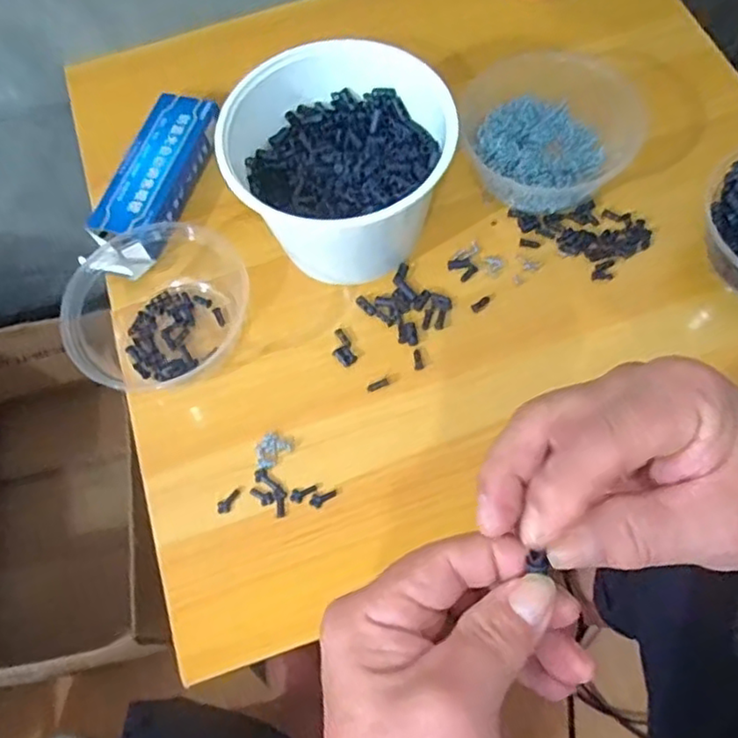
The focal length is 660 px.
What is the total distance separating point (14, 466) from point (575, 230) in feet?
2.79

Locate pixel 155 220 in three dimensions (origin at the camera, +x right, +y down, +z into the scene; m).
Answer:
(-0.177, -0.124, 0.549)

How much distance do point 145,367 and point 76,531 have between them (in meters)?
0.61

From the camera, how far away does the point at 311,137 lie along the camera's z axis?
52.1 cm

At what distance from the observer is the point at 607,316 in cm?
50.4

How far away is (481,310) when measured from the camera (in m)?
0.52

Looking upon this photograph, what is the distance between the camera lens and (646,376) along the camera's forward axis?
23.0cm

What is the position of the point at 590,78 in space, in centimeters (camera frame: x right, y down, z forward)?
(17.7, -23.2, 52.7)

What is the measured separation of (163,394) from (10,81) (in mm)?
394

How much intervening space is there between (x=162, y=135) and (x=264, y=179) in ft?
0.43

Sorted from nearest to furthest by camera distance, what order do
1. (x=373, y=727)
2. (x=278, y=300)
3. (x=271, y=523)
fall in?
(x=373, y=727) → (x=271, y=523) → (x=278, y=300)

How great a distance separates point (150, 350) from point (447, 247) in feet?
0.83

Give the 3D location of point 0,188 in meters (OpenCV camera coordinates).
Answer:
(-0.421, -0.206, 0.753)

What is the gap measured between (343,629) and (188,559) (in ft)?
0.86

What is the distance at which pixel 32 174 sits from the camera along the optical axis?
74.6cm

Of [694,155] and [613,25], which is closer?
[694,155]

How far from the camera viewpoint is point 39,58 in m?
0.65

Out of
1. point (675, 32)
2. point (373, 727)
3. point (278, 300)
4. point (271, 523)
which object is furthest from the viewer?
point (675, 32)

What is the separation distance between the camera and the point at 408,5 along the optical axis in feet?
2.10

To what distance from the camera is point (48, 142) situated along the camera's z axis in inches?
28.25

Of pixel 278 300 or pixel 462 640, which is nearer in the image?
pixel 462 640

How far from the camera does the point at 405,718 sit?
20.6 centimetres

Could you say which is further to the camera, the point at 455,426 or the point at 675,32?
the point at 675,32
